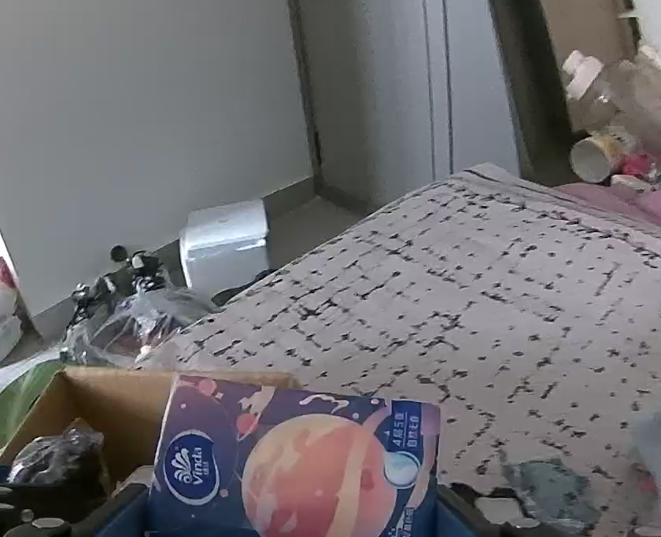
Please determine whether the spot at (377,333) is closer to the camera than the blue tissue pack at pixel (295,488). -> no
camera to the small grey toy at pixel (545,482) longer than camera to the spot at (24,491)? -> yes
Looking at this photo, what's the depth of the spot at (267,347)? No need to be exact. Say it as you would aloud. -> forty-six centimetres
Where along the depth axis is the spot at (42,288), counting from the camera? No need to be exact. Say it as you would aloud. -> one hundred thirty centimetres
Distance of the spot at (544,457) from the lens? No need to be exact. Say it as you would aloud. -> thirty-four centimetres
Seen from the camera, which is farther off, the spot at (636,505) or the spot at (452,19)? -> the spot at (452,19)
